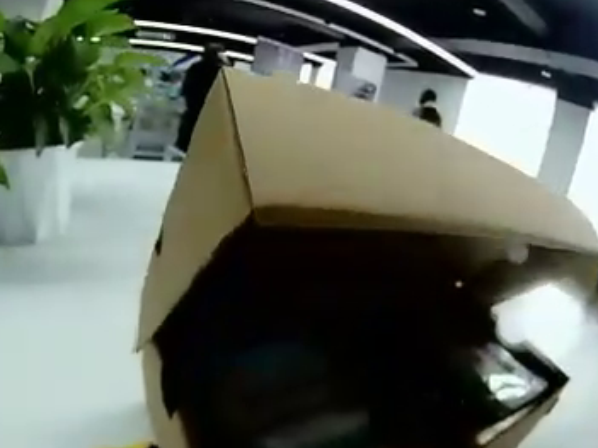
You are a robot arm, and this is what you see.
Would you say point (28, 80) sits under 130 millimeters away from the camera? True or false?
False
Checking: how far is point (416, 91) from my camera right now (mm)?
It's roughly 5681 millimeters from the lens.
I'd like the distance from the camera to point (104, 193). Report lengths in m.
I'd say 0.617 meters.
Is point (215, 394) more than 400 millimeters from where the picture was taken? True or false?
False
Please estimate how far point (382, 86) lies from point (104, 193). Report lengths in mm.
I get 6515 millimeters.
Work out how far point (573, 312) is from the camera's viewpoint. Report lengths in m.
It's 0.677 meters away.
